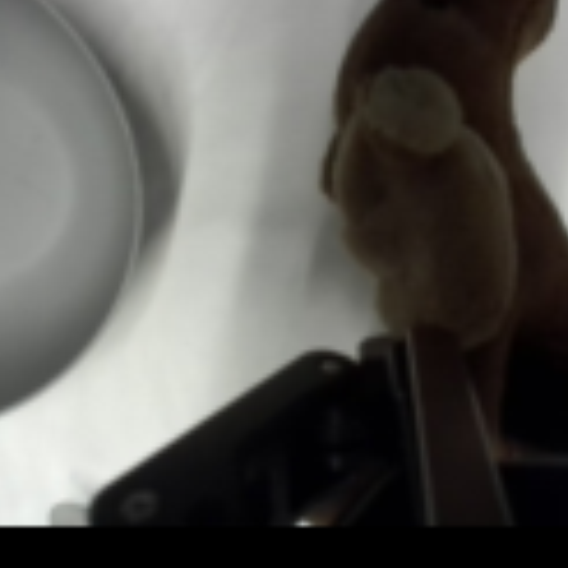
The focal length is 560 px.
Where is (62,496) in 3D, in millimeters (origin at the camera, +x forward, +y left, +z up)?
(286, 106, -102)

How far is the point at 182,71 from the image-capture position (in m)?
0.240

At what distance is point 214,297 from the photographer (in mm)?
264

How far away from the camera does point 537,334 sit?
12.5cm

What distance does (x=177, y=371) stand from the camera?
0.272 m

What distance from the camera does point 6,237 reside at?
0.831ft

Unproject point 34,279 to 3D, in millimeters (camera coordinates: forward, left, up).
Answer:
(255, 110, 3)

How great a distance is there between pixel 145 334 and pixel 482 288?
0.189 metres

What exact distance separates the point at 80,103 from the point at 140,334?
0.347 ft

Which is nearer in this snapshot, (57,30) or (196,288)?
(57,30)

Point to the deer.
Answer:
(450, 182)

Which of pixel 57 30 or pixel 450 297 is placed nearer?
pixel 450 297

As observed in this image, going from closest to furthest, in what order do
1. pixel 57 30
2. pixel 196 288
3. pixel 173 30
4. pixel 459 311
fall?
1. pixel 459 311
2. pixel 57 30
3. pixel 173 30
4. pixel 196 288

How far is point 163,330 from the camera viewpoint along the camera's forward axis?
0.267 meters

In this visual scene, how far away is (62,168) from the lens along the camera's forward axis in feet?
0.809

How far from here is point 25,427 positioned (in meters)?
0.277

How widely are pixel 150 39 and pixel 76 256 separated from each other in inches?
3.92

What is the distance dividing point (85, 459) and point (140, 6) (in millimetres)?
210
